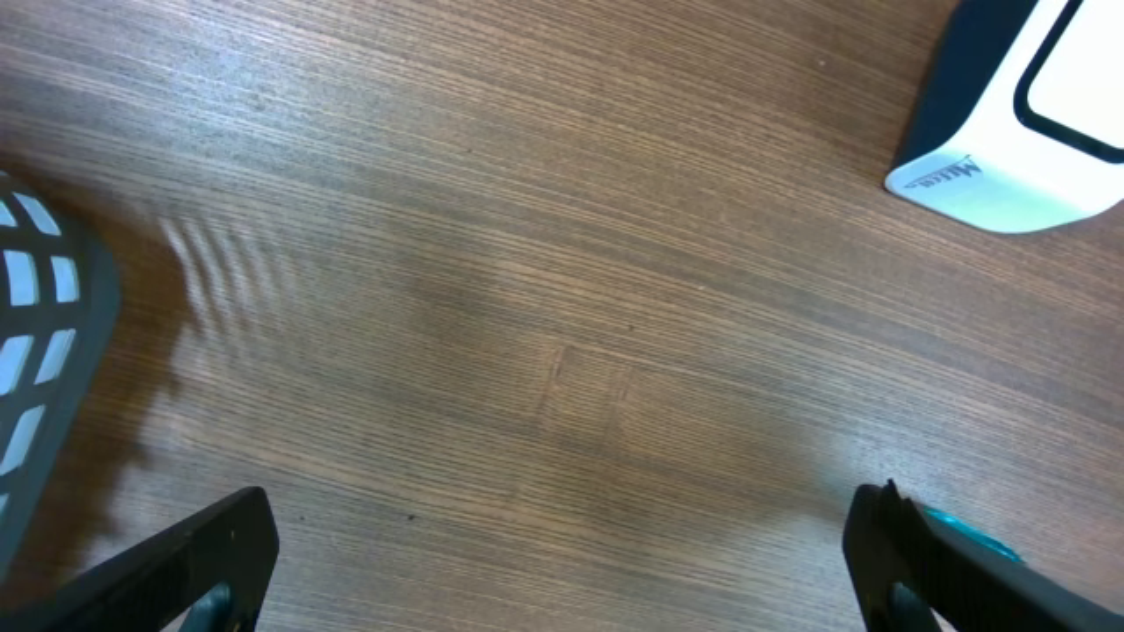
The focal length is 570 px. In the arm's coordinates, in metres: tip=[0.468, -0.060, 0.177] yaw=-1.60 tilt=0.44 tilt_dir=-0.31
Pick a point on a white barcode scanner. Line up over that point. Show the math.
White barcode scanner: at (1008, 160)
Going straight down, the gripper lands at: (510, 372)
Gap right in the picture ≈ 0.214 m
Gap up in the picture ≈ 0.098 m
Picture right, in the arm's axes = (cos(yaw), sin(yaw)) = (cos(-1.60), sin(-1.60)) = (-0.029, -1.000)
Picture up, in the arm's axes = (-sin(yaw), cos(yaw)) = (1.000, -0.029)
Move = gap right * picture right + gap up * picture up = 0.214 * (-0.029, -1.000) + 0.098 * (1.000, -0.029) = (0.092, -0.217) m
Goal = tip + move = (0.468, -0.060) + (0.092, -0.217) = (0.560, -0.277) m
Distance to move = sqrt(0.092^2 + (-0.217)^2) = 0.236 m
Lined up before moving (within 0.02 m)? 0.236 >= 0.02, so no
